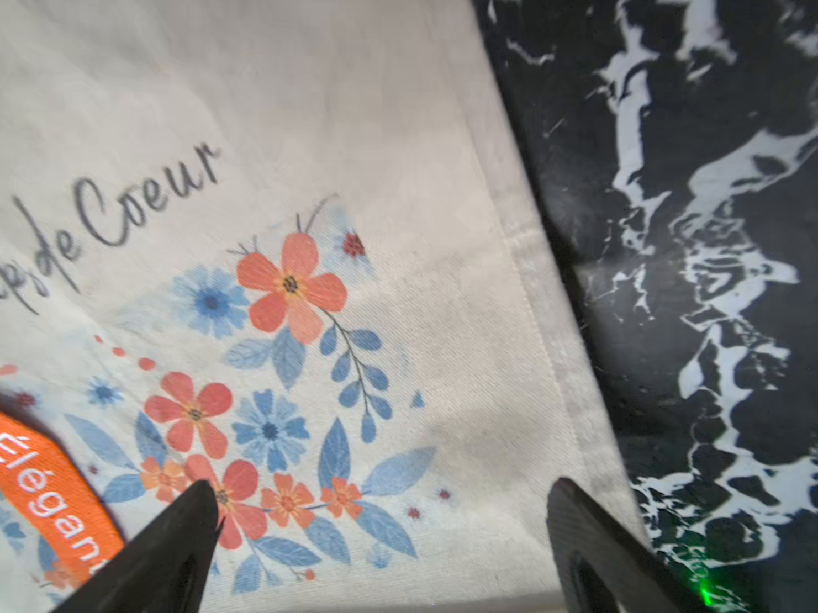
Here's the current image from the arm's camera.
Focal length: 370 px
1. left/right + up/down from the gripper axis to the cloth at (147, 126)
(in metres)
0.082 to the left / 0.077 up
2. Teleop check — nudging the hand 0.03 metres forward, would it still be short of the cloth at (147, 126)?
yes
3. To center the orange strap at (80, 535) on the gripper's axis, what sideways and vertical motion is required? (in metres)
0.160 to the left / 0.108 down
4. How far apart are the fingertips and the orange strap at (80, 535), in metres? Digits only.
0.201
